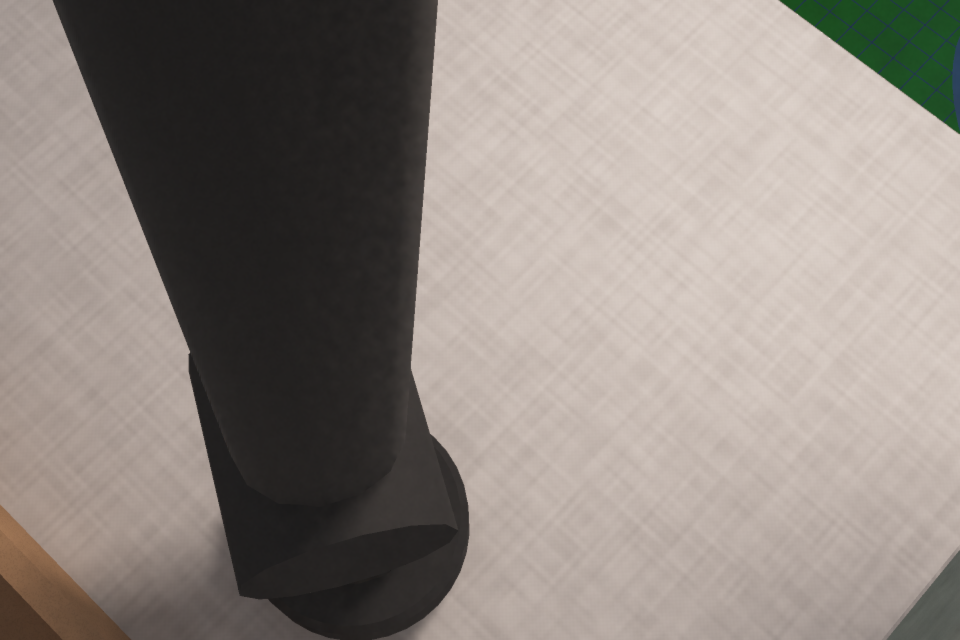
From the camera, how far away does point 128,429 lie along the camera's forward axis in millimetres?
701

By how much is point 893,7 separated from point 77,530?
136.5cm

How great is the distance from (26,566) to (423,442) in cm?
22.6

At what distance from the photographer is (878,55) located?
1.653 meters

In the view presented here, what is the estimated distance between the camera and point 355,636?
2.092 ft

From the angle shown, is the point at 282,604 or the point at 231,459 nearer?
the point at 231,459

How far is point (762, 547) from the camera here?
67.5 cm

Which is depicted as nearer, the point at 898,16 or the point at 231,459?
the point at 231,459

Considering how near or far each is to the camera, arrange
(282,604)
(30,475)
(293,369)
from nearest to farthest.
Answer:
(293,369) < (282,604) < (30,475)

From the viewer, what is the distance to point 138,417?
70.3 cm

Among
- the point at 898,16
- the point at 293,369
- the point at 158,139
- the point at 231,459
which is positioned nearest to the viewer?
the point at 158,139

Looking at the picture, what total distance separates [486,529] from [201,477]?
6.23 inches

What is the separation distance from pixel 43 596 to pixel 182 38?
1.530 feet

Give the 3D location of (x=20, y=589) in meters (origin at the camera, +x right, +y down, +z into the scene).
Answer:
(-0.217, 0.127, 0.596)

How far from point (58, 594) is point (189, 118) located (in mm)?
440

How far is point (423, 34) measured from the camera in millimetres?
229

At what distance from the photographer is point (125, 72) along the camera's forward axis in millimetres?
209

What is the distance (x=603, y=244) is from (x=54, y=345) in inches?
12.59

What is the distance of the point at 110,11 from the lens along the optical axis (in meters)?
0.192

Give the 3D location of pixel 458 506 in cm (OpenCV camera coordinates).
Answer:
(-1.1, 9.6, 64.9)

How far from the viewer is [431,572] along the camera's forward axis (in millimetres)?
637

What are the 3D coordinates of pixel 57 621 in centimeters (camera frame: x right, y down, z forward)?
(-19.7, 14.1, 59.1)

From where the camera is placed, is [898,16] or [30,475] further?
[898,16]
